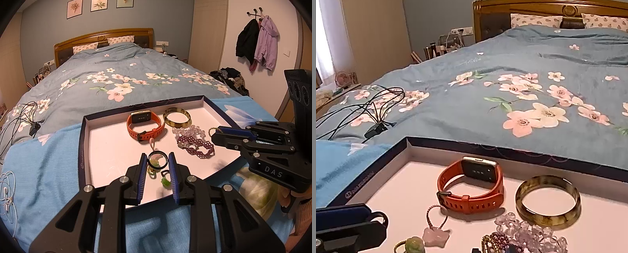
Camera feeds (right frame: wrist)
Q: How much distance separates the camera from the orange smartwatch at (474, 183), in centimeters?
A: ~25.9 cm
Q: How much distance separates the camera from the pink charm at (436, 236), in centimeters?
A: ~19.1 cm
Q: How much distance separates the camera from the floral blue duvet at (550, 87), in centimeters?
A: ~72.8 cm
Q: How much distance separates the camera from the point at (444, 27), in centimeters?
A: ~257.9 cm
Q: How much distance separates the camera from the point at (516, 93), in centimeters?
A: ~62.4 cm
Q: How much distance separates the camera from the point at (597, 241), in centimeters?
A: ~16.6 cm
